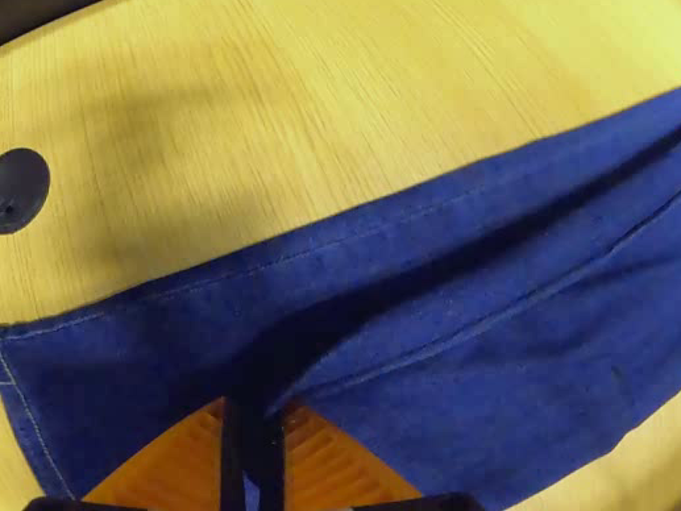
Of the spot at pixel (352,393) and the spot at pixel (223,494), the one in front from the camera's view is the spot at pixel (223,494).
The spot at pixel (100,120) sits 0.183 metres from the camera.
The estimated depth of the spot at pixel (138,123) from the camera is 0.185 metres.
